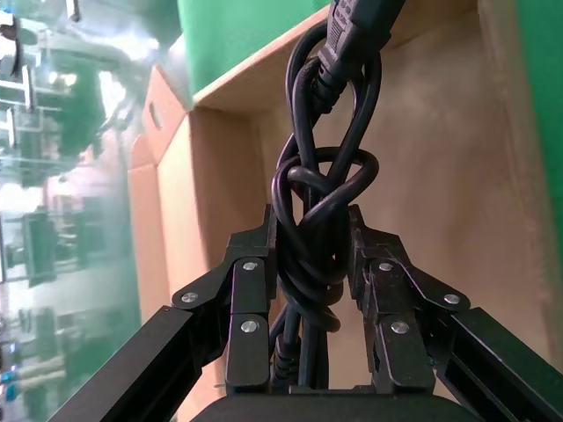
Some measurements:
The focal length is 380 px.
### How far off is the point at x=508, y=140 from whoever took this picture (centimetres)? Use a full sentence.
The range from the camera to the point at x=508, y=140 is 16.8 centimetres.

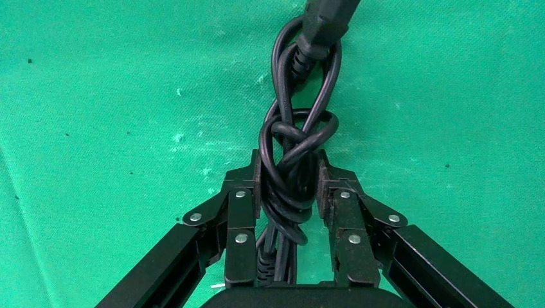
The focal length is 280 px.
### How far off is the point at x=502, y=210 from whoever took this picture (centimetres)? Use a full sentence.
The range from the camera to the point at x=502, y=210 is 19.4 centimetres.

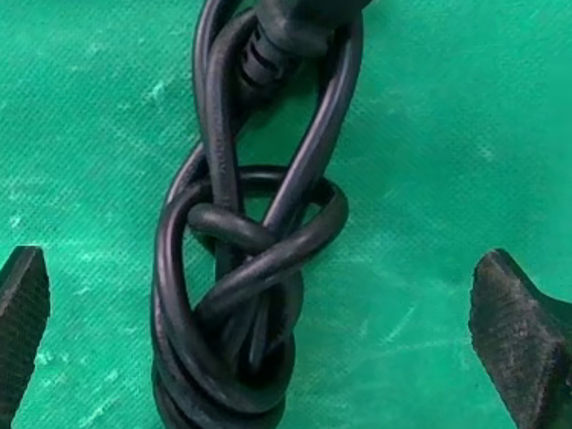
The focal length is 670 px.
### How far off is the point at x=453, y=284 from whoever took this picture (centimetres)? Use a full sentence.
The range from the camera to the point at x=453, y=284 is 19.3 centimetres.

